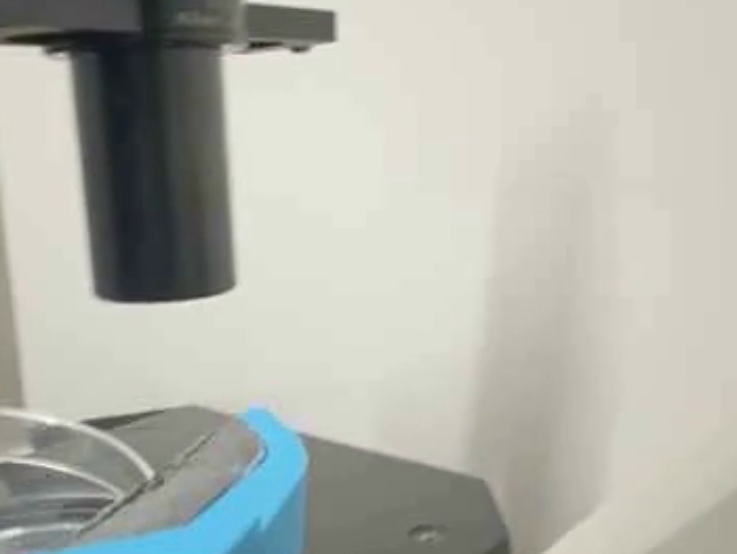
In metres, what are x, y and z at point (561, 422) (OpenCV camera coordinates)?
(0.093, 0.072, 0.463)

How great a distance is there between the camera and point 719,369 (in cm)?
42.3

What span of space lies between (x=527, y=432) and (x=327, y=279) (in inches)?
5.27

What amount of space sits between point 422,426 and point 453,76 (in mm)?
181

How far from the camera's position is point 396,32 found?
0.467 meters

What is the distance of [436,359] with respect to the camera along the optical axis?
491 mm

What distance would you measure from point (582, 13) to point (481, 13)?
46mm

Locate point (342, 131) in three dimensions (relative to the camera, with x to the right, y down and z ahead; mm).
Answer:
(-14, -76, 489)

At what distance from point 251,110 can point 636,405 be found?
9.65 inches

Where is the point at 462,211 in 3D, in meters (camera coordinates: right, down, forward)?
(0.045, -0.032, 0.470)

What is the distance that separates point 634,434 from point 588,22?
18.7cm

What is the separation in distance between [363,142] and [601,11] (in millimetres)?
126

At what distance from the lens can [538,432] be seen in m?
0.468

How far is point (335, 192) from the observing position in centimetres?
49.8

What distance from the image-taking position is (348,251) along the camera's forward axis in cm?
50.2

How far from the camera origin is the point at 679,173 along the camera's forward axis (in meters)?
0.420

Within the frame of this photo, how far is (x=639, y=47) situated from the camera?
42.0cm

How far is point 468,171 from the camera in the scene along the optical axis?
46.5 centimetres
